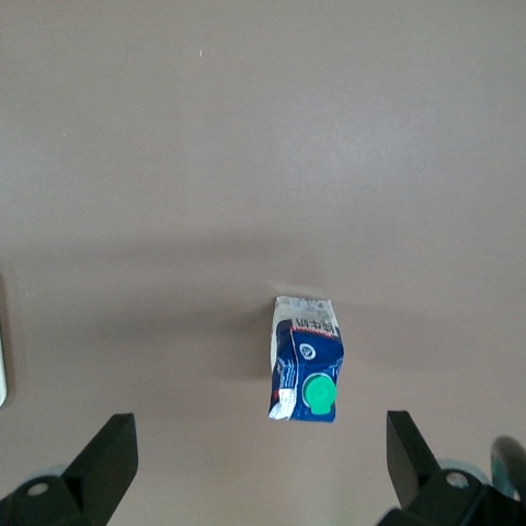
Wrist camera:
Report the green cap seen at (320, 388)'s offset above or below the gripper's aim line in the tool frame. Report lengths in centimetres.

It's 8.4 centimetres down in the gripper's frame.

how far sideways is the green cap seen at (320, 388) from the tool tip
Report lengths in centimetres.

4.2 centimetres right or so.

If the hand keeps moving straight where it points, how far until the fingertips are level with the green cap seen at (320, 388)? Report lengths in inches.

About 8.9 inches along the axis.

